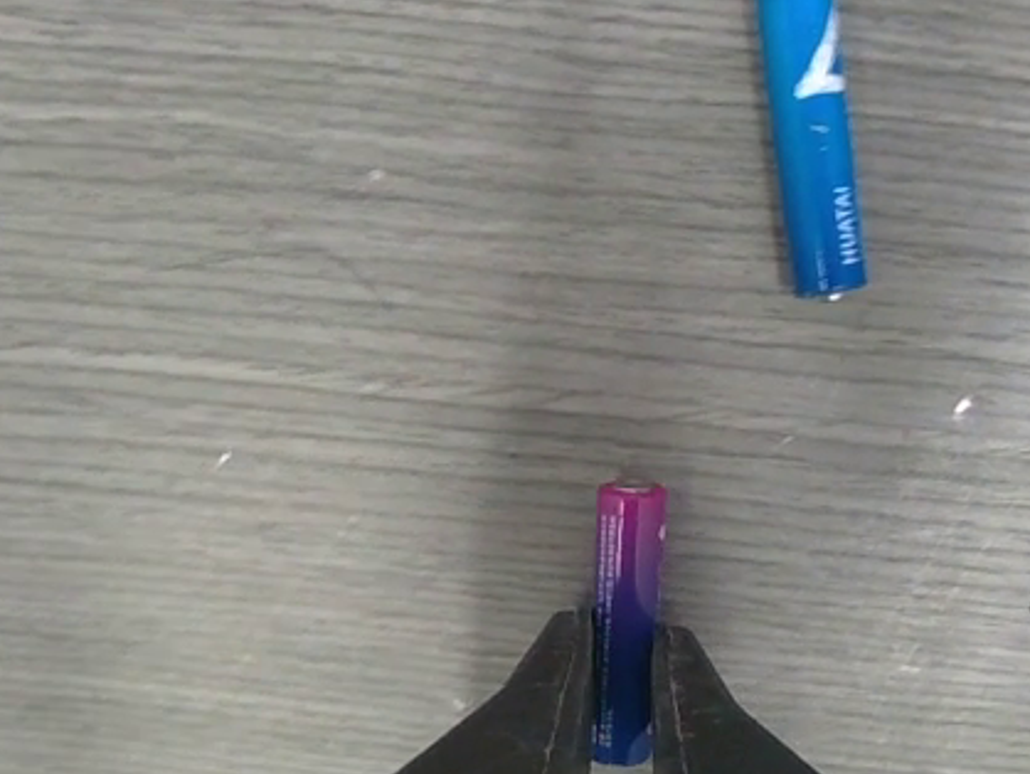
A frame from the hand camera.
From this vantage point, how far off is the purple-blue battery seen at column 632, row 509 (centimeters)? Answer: It's roughly 13.9 cm from the lens.
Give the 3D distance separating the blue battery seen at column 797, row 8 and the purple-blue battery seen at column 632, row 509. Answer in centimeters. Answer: About 6.9 cm.
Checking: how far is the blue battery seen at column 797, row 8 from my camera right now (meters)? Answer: It's roughly 0.123 m from the lens.
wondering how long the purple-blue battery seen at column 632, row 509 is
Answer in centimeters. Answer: Approximately 4.2 cm.
